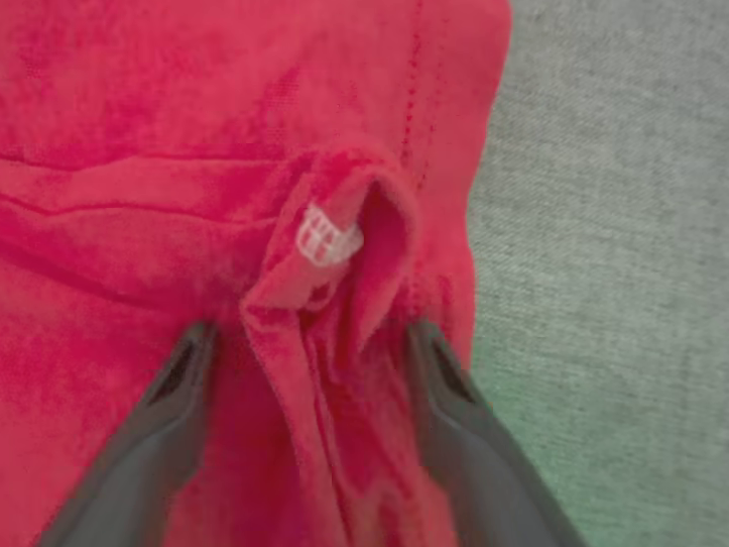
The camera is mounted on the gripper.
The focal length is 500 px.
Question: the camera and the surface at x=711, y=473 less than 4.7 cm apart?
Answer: No.

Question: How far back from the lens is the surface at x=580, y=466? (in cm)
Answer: Approximately 11.1 cm.

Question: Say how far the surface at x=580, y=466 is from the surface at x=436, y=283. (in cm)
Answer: Approximately 5.0 cm.

